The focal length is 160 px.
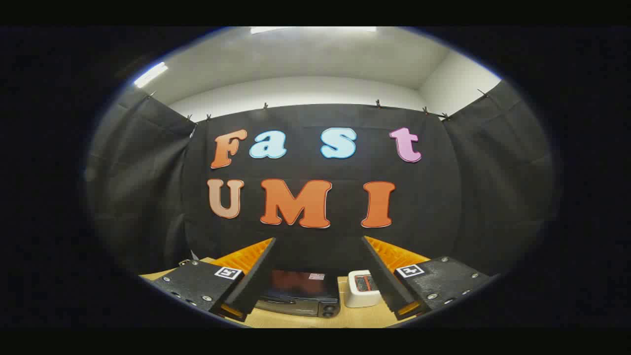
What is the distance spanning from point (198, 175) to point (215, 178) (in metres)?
0.190

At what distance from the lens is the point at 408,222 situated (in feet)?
2.405

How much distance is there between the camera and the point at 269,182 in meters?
0.782

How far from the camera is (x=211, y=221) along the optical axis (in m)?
0.819

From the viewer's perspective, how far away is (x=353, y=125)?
2.683 feet

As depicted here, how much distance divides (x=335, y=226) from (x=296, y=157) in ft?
1.430

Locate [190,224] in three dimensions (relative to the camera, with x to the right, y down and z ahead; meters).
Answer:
(-0.890, 0.316, 0.814)

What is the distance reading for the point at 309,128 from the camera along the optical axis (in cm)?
81.7

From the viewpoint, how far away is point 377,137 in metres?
0.797

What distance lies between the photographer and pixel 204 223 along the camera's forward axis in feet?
2.675

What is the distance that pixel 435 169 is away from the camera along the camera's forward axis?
0.766 metres

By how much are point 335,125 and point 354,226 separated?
60.1 cm

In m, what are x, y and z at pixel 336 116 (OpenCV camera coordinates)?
(0.093, -0.436, 0.828)

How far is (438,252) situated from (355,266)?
0.546 m

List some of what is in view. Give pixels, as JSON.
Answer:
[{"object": "small square black-and-white marker", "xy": [227, 272]}]
